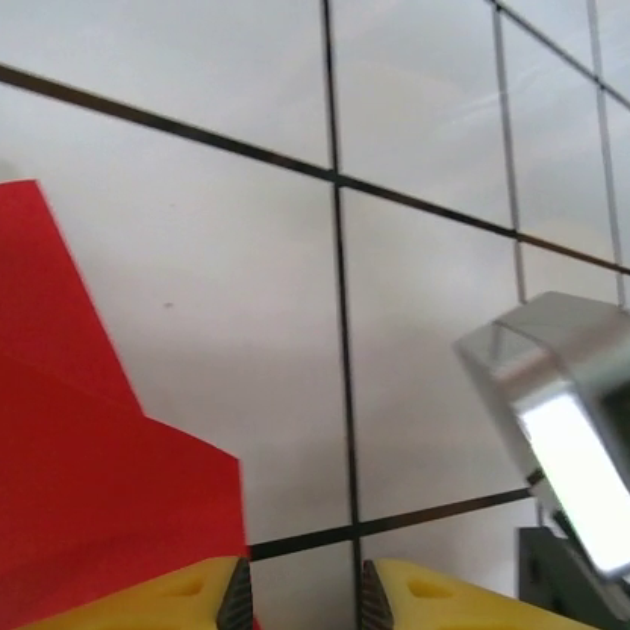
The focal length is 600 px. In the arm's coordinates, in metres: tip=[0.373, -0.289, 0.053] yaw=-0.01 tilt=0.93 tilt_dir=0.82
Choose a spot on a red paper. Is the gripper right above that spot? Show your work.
Red paper: at (0, 485)
Going straight down, the gripper lands at: (168, 555)
Error right in the picture ≈ -0.034 m
Error up in the picture ≈ 0.015 m
Picture right, in the arm's axes = (cos(yaw), sin(yaw)) = (cos(-0.01), sin(-0.01)) = (1.000, -0.010)
Picture up, in the arm's axes = (-sin(yaw), cos(yaw)) = (0.010, 1.000)
Move = error right · picture right + error up · picture up = -0.034 · (1.000, -0.010) + 0.015 · (0.010, 1.000) = (-0.034, 0.015) m
New position = tip + move = (0.373, -0.289) + (-0.034, 0.015) = (0.339, -0.274) m
Distance to move = √((-0.034)² + 0.015²) = 0.037 m
Lined up (within 0.02 m)? 0.037 ≥ 0.02, so no
